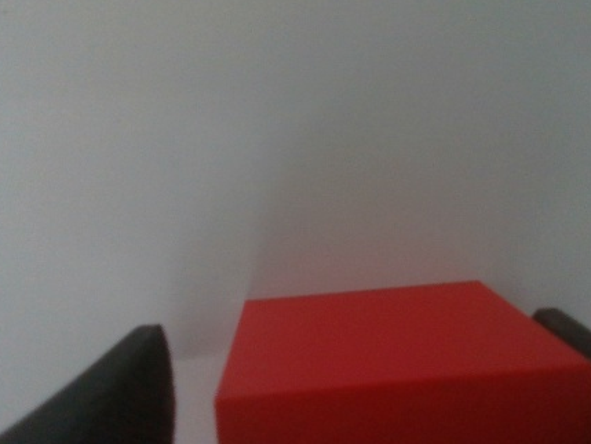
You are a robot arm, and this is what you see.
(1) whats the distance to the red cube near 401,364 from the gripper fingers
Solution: 2.4 centimetres
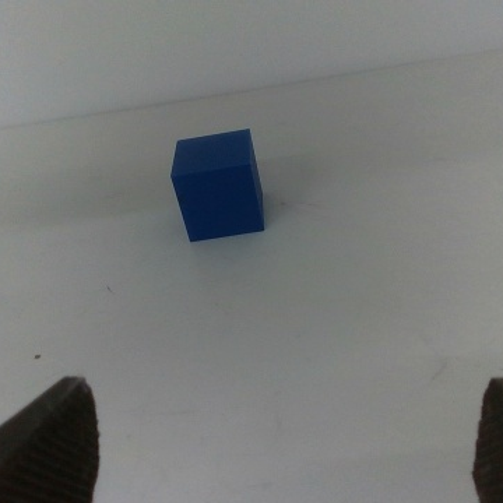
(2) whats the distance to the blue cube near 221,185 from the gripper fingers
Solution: 29.1 centimetres
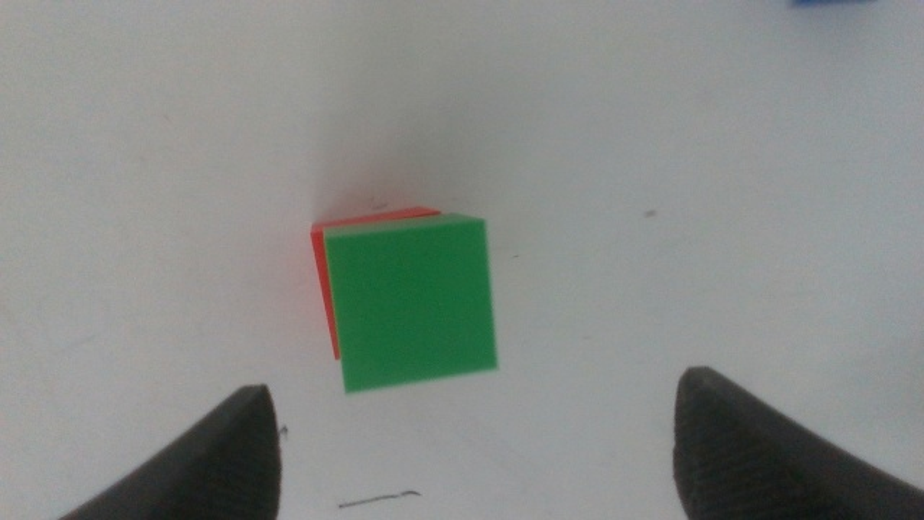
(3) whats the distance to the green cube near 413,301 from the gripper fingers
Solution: 6.7 centimetres
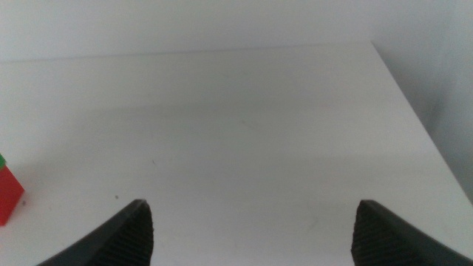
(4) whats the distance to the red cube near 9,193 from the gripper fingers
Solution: 35.5 centimetres
